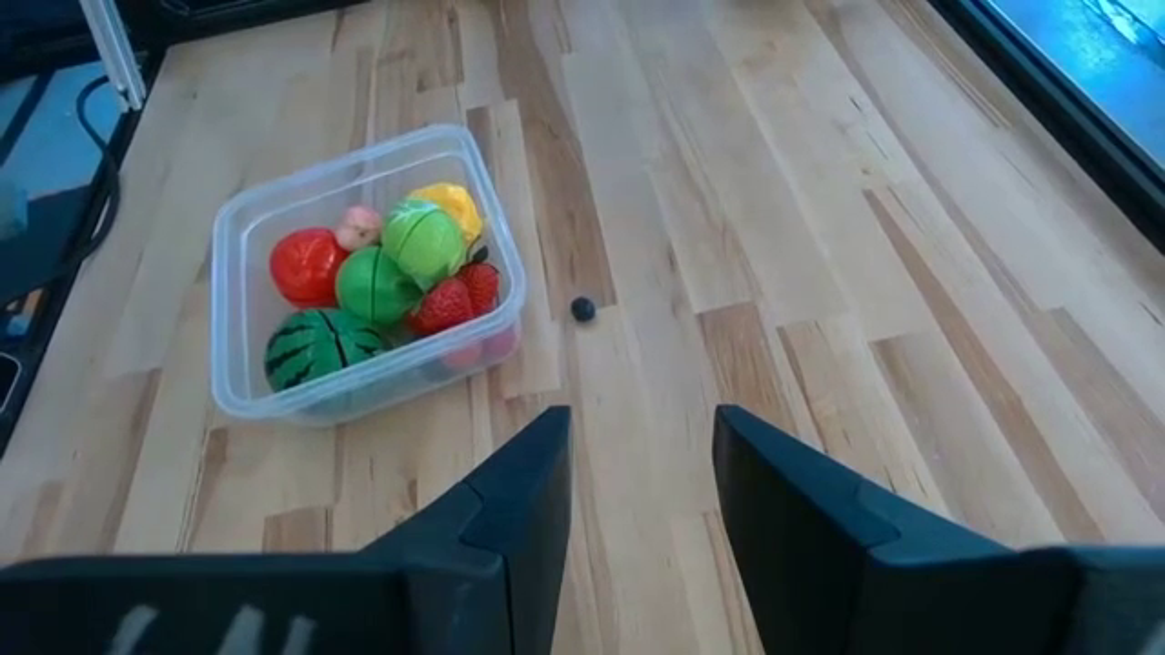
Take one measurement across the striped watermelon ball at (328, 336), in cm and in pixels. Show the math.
Real size ~ 5.6 cm
Endpoints: (264, 361), (364, 323)
Size in pixels = sqrt((364 - 264)**2 + (361 - 323)**2) = 107 px
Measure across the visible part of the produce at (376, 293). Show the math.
Real size ~ 5.3 cm
Endpoints: (344, 261), (403, 320)
Size in pixels = sqrt((403 - 344)**2 + (320 - 261)**2) = 83 px
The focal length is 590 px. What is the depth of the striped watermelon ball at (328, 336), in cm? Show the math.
Distance from the camera = focal length * real size / size in pixels = 590 * 5.6 / 107 = 30.9 cm
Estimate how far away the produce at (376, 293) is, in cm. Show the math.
Distance from the camera = focal length * real size / size in pixels = 590 * 5.3 / 83 = 37.7 cm
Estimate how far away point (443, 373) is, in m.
0.349
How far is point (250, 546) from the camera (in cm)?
32.5
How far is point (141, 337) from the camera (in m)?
0.419
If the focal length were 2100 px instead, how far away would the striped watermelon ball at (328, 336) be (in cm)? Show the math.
Distance from the camera = focal length * real size / size in pixels = 2100 * 5.6 / 107 = 109.9 cm
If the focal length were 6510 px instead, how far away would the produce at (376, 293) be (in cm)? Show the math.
Distance from the camera = focal length * real size / size in pixels = 6510 * 5.3 / 83 = 415.7 cm
